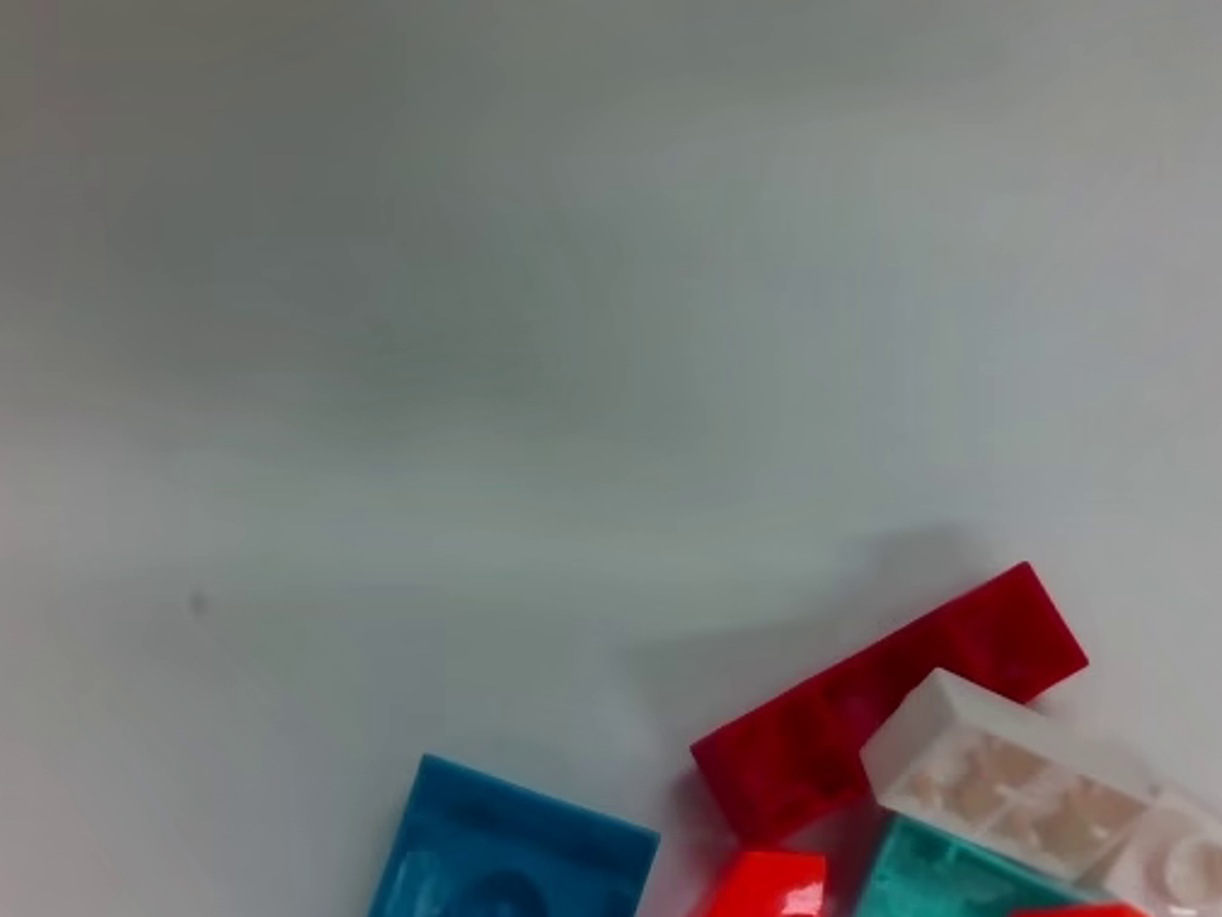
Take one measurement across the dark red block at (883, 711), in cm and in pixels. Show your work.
Physical span ≈ 4.9 cm
Edge pixels: (717, 805), (1057, 615)
Span in pixels = √((1057 − 717)² + (805 − 615)²) = 389 px
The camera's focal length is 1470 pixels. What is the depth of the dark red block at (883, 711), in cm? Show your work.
Depth = focal length × physical span / span in pixels = 1470 × 4.9 / 389 = 18.5 cm
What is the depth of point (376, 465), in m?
0.199
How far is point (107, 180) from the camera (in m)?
0.206
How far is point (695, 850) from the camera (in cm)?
19.2
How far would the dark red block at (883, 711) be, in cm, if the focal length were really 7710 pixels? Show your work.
Depth = focal length × physical span / span in pixels = 7710 × 4.9 / 389 = 97.1 cm
